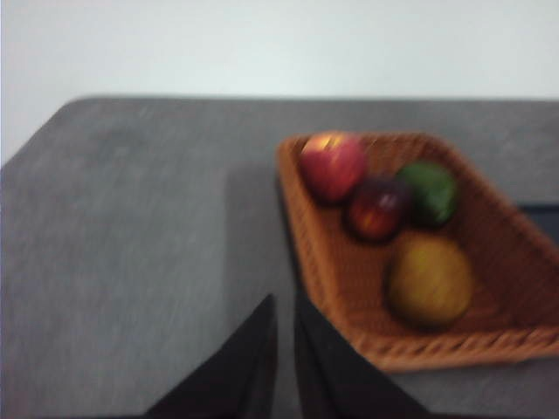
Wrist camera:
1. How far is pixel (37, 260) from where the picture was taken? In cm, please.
35.1
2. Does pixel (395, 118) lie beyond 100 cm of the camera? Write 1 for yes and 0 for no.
0
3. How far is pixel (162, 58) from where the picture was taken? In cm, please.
65.0
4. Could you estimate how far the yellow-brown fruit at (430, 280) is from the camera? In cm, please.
27.9
